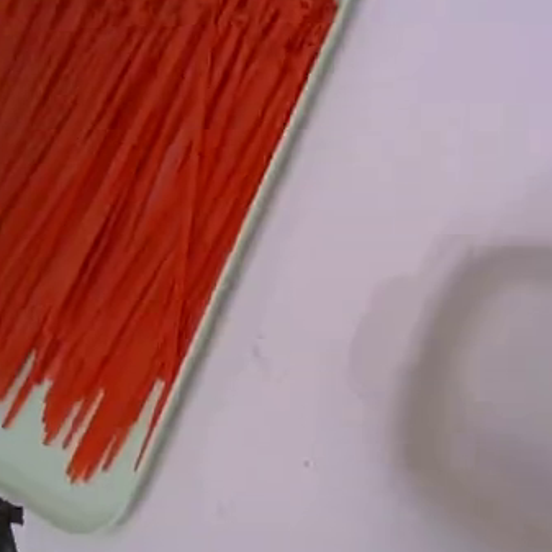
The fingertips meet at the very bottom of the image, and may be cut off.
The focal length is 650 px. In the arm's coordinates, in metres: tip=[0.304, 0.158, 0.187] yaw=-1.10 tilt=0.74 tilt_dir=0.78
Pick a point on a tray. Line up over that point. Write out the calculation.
Tray: at (12, 457)
Where the gripper would land: (452, 477)
Error right in the picture ≈ -0.251 m
Error up in the picture ≈ 0.011 m
Picture right, in the arm's axes = (cos(yaw), sin(yaw)) = (cos(-1.10), sin(-1.10)) = (0.454, -0.891)
Picture up, in the arm's axes = (-sin(yaw), cos(yaw)) = (0.891, 0.454)
Move = error right * picture right + error up * picture up = -0.251 * (0.454, -0.891) + 0.011 * (0.891, 0.454) = (-0.104, 0.229) m
Goal = tip + move = (0.304, 0.158) + (-0.104, 0.229) = (0.200, 0.387) m
Distance to move = sqrt((-0.104)^2 + 0.229^2) = 0.252 m
Lined up before the move (within 0.02 m)? 0.252 >= 0.02, so no
